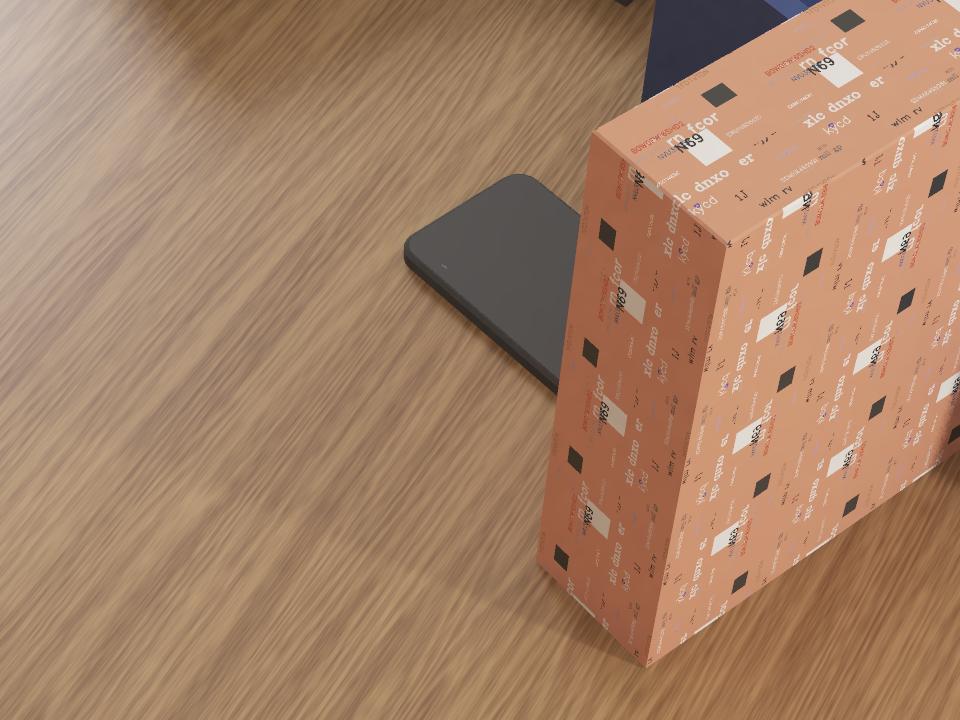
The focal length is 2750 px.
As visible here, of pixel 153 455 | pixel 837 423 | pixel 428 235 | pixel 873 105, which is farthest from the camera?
pixel 428 235

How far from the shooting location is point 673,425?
87.6 cm

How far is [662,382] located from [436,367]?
0.201 metres

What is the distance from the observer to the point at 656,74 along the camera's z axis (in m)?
1.102

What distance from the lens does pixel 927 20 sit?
0.872 meters

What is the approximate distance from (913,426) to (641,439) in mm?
145

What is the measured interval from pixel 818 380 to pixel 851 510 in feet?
0.363

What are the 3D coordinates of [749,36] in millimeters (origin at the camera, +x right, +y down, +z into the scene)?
(102, -123, 1042)

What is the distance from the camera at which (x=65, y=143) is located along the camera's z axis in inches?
44.13

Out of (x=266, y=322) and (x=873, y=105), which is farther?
(x=266, y=322)

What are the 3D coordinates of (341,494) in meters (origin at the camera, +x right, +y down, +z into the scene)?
(-0.051, 0.050, 1.013)

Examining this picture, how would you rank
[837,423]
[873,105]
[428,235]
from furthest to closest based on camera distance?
[428,235], [837,423], [873,105]

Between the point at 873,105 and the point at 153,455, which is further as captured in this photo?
the point at 153,455

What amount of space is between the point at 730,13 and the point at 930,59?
194mm

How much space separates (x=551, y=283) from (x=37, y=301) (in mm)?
200

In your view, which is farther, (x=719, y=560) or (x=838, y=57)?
(x=719, y=560)

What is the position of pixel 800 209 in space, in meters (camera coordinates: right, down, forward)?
(0.096, -0.045, 0.821)

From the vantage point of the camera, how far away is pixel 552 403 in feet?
3.436

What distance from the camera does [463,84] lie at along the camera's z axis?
1158mm

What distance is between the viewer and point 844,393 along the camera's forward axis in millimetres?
933

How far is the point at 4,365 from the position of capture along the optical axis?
104.3cm

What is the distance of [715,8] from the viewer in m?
1.050

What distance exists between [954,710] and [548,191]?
0.276 metres
